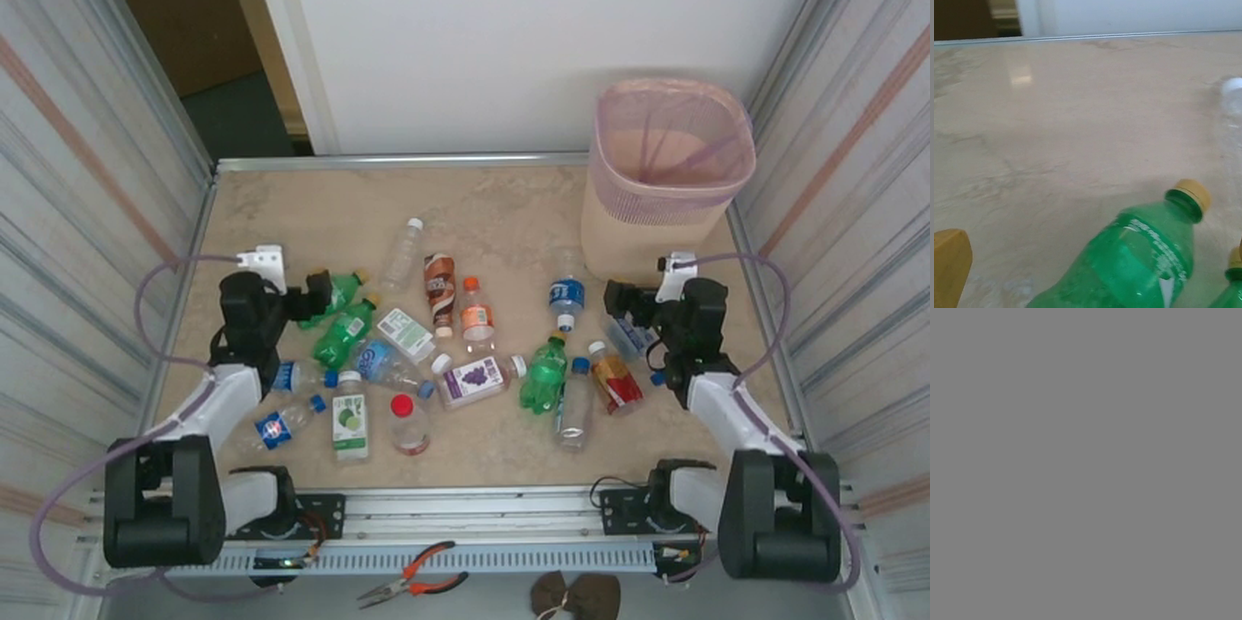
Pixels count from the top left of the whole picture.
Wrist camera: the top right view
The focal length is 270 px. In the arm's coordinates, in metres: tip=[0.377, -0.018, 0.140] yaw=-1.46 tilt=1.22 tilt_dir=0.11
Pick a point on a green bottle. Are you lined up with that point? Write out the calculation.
Green bottle: pixel (1148, 252)
Going straight down, the gripper lands at: (1100, 293)
Error right in the picture ≈ 0.027 m
Error up in the picture ≈ 0.020 m
Picture right, in the arm's axes = (cos(yaw), sin(yaw)) = (cos(-1.46), sin(-1.46)) = (0.111, -0.994)
Picture up, in the arm's axes = (-sin(yaw), cos(yaw)) = (0.994, 0.111)
Move = error right · picture right + error up · picture up = 0.027 · (0.111, -0.994) + 0.020 · (0.994, 0.111) = (0.023, -0.025) m
Target = tip + move = (0.377, -0.018) + (0.023, -0.025) = (0.400, -0.043) m
Length of the move = √(0.023² + (-0.025)²) = 0.034 m
Lined up (within 0.02 m)? 0.034 ≥ 0.02, so no
